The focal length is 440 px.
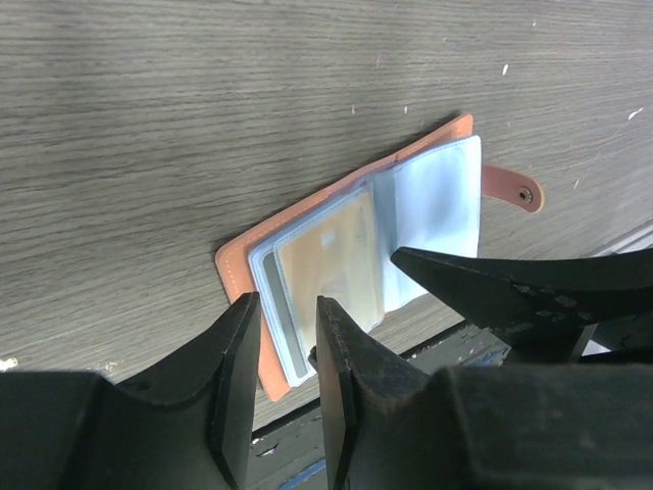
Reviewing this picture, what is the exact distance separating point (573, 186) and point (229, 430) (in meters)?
0.402

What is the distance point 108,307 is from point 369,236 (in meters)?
0.124

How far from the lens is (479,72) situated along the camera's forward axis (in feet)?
0.790

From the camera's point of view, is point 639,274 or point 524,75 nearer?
point 639,274

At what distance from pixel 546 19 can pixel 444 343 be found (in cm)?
23.2

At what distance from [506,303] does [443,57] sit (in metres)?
0.121

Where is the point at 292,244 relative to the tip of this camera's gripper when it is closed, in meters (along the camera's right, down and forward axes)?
(-0.001, -0.019, 0.043)

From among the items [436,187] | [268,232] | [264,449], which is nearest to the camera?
[268,232]

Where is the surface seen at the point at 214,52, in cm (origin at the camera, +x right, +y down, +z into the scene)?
(-3.7, -6.4, 14.4)

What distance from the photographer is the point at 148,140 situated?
141mm

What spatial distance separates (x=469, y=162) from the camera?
0.803 ft

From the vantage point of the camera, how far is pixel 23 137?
118 millimetres

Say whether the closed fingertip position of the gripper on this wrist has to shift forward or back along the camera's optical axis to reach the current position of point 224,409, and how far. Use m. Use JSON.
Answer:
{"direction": "back", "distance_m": 0.080}

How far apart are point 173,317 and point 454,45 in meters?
0.183

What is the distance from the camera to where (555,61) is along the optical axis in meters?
0.286

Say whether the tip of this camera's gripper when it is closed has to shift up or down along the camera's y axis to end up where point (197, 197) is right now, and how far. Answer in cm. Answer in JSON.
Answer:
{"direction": "up", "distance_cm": 3.7}

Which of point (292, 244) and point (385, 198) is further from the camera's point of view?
point (385, 198)

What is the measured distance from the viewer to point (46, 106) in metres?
0.119

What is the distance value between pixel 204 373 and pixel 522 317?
17.5cm

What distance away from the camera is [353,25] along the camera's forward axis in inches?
6.91

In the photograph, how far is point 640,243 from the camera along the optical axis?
0.630 meters

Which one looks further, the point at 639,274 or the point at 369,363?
the point at 639,274

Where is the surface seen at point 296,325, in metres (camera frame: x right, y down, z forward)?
(-0.015, 0.039, 0.216)

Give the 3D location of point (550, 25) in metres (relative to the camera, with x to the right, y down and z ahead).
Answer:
(0.130, -0.128, 0.265)

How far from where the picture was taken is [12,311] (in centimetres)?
13.5

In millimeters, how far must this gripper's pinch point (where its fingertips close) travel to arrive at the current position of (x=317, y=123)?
79

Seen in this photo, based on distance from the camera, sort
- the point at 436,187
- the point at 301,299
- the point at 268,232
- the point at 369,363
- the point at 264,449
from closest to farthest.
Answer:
the point at 369,363, the point at 268,232, the point at 301,299, the point at 436,187, the point at 264,449
